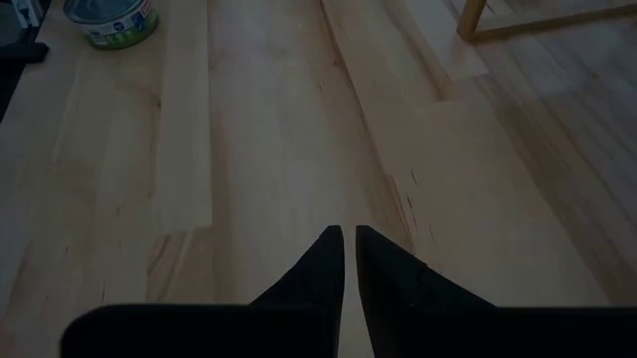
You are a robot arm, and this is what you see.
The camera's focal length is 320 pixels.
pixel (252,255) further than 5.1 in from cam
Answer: Yes
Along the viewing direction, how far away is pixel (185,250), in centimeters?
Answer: Roughly 23.0 cm.
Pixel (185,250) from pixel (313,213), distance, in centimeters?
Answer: Estimated: 9.5 cm.
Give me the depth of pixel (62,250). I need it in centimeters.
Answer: I'd estimate 23.3 cm.
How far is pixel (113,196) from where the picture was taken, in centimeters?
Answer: 25.5 cm.
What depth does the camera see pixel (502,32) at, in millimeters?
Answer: I'd say 340 mm.
